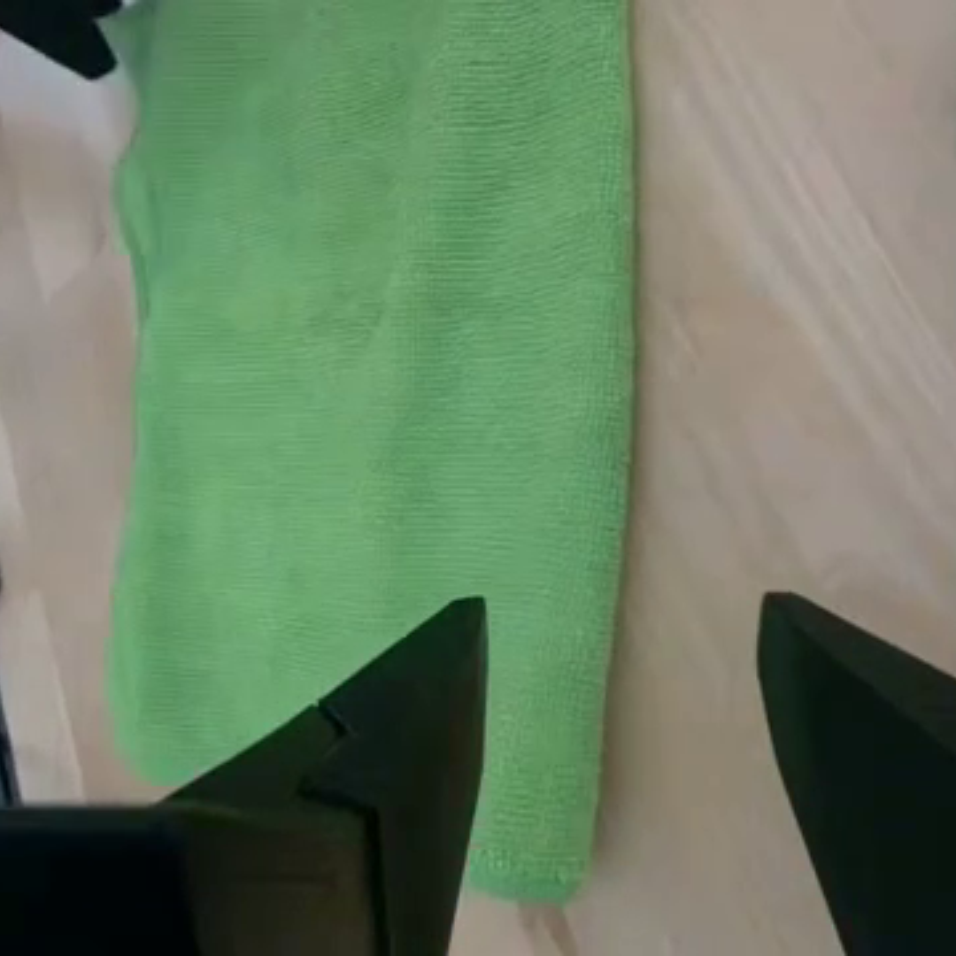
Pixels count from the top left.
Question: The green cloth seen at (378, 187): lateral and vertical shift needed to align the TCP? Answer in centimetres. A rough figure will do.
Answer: Left: 6 cm and up: 5 cm.

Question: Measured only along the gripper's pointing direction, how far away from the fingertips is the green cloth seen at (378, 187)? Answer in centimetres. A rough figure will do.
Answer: Roughly 18 cm.

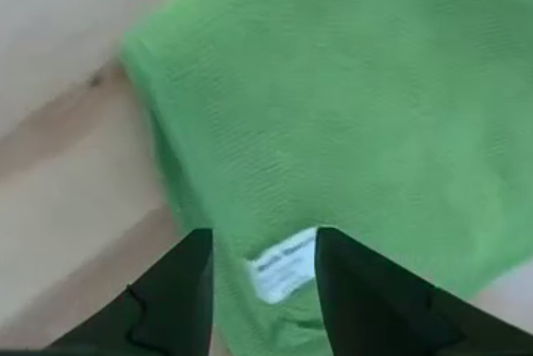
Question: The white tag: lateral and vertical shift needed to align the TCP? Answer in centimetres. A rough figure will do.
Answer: Right: 1 cm and down: 3 cm.

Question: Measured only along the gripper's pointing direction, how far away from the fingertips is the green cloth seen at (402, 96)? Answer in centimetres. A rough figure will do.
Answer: Roughly 7 cm.

